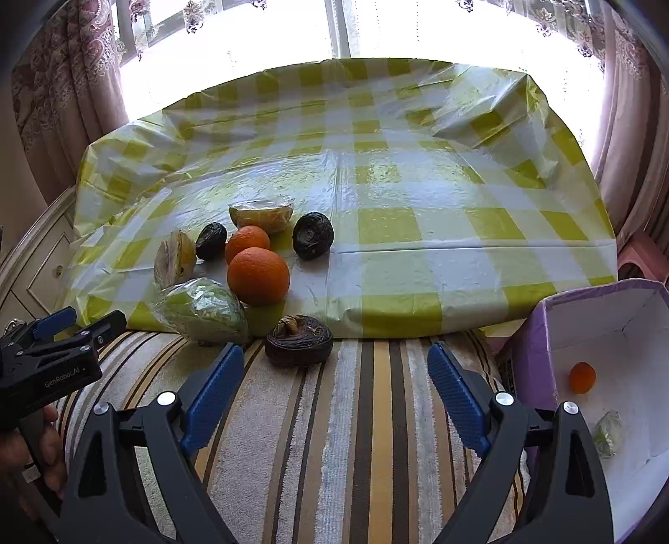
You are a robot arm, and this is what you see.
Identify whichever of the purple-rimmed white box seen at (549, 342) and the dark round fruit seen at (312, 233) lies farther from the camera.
the dark round fruit

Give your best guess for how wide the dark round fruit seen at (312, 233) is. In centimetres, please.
3.6 cm

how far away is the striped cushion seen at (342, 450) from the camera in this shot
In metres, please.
0.103 m

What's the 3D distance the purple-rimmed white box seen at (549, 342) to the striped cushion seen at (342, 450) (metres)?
0.146 m

